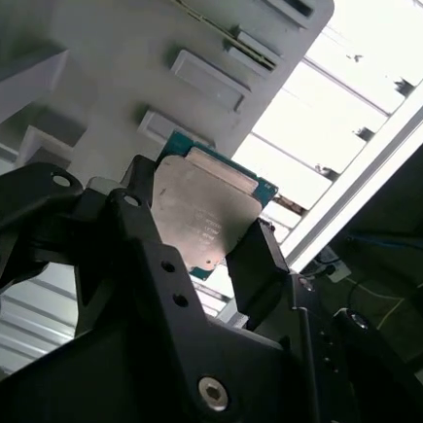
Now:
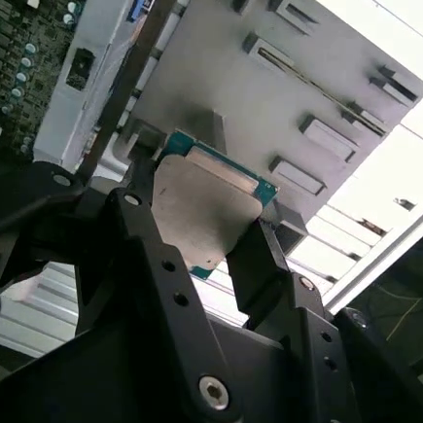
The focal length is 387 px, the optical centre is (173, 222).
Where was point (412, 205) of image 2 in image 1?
[337, 175]
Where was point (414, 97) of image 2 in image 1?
[310, 12]
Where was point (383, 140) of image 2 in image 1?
[283, 84]
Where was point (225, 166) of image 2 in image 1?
moved
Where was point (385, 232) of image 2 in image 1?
[306, 211]
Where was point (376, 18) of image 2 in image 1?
out of view
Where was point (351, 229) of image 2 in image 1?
hidden
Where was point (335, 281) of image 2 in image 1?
hidden
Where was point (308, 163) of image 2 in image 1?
[190, 117]
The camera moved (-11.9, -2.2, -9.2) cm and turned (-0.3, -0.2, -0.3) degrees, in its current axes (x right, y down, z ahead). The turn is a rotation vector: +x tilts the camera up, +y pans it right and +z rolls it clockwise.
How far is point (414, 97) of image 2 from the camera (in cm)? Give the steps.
In image 1: (310, 12)
Lens distortion: small
With the camera's turn undone = (310, 12) rotated by (0.3, 0.2, 0.3) degrees = (313, 10)
Parallax in x = 313 − 414 = -101 px
Pixels from centre = 313 − 173 = 140 px
Depth = (focal length × move right − pixels from centre × move ahead) ÷ parallax = (387 × (-11.9) − 140 × (-9.2)) ÷ (-101) = (-4605.3 − (-1288)) ÷ (-101) = -3317.3 ÷ (-101) = 32.8 cm
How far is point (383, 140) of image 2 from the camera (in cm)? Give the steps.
In image 1: (283, 84)
Lens distortion: small
With the camera's turn undone = (283, 84) rotated by (0.3, 0.2, 0.3) degrees = (285, 82)
Parallax in x = 285 − 383 = -98 px
Pixels from centre = 285 − 173 = 112 px
Depth = (focal length × move right − pixels from centre × move ahead) ÷ parallax = (387 × (-11.9) − 112 × (-9.2)) ÷ (-98) = (-4605.3 − (-1030.4)) ÷ (-98) = -3574.9 ÷ (-98) = 36.5 cm
